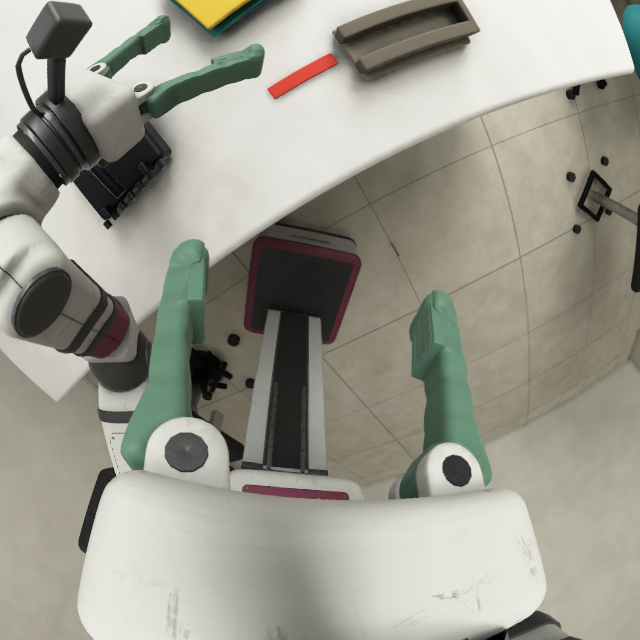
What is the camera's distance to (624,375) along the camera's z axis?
1.799 m

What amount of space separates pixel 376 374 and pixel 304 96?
158.6cm

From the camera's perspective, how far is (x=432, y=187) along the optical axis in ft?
3.424

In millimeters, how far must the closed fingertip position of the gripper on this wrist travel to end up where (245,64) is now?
174

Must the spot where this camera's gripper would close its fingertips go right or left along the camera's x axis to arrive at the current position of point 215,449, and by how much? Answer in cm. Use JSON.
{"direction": "left", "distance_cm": 2.1}

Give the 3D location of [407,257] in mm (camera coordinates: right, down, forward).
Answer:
(390, -279, 1242)

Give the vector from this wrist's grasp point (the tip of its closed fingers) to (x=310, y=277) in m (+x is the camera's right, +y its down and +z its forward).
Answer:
(-0.033, -0.135, 0.888)

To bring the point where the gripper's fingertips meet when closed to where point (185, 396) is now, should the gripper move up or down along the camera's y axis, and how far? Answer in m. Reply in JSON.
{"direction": "down", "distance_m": 0.034}

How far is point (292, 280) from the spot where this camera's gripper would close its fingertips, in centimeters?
90.7

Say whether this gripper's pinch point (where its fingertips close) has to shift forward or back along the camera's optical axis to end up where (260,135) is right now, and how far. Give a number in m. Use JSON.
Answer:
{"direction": "forward", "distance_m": 0.172}

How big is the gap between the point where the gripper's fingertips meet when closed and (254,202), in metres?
0.281

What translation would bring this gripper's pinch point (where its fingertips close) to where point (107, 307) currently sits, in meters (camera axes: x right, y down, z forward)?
(-0.164, 0.005, 0.050)

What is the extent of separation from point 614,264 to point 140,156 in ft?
7.871

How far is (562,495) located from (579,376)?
1.104 metres

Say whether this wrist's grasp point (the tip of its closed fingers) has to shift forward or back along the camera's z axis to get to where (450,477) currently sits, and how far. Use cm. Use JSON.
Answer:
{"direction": "back", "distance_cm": 7.6}

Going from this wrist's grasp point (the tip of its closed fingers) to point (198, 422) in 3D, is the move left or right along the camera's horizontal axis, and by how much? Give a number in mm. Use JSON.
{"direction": "left", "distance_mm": 26}

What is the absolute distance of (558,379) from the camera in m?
1.903

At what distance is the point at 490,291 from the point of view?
1.355 metres

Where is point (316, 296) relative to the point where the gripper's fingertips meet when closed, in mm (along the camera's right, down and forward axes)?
(-12, -72, 937)

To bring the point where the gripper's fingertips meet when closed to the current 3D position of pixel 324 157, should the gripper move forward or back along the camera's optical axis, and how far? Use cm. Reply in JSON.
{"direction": "forward", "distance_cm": 19.3}
